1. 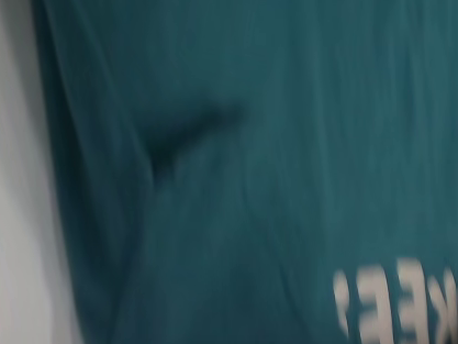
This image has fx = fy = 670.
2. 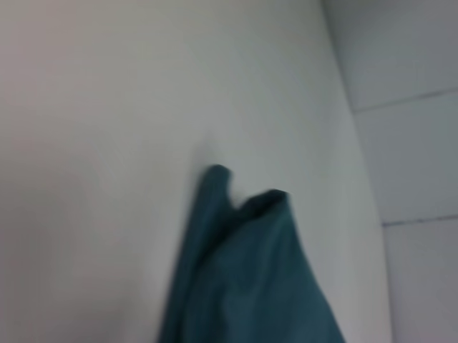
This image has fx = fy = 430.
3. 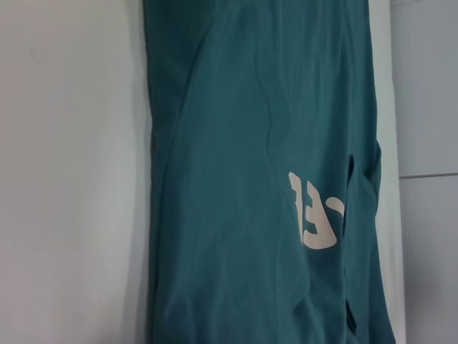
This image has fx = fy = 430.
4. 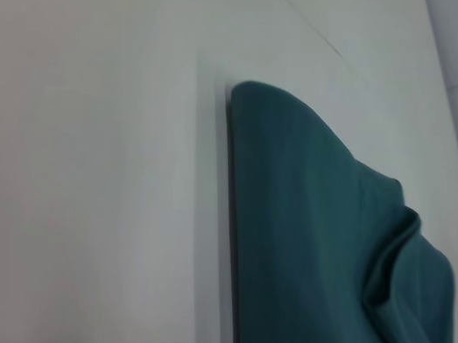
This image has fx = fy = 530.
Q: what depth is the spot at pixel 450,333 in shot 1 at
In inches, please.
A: 15.0 inches
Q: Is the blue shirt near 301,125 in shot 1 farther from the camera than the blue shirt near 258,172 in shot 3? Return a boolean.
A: true
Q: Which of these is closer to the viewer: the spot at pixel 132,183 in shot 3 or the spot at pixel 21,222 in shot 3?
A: the spot at pixel 21,222 in shot 3
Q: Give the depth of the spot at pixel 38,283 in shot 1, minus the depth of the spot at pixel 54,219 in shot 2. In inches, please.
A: 2.1 inches
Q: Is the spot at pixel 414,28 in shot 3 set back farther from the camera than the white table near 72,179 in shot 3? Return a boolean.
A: true
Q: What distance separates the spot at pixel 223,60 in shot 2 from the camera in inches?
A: 12.8 inches
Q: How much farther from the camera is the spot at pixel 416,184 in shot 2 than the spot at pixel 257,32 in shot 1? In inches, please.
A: 32.1 inches
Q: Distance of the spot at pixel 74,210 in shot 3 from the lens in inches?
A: 5.4 inches
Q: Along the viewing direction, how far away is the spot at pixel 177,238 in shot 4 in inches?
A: 9.4 inches
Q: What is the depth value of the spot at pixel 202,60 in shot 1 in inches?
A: 10.2 inches
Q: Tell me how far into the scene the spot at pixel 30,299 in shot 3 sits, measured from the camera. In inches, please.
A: 4.8 inches
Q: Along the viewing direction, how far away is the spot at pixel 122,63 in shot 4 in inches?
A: 9.5 inches
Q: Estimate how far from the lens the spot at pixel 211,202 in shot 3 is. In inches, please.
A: 7.7 inches
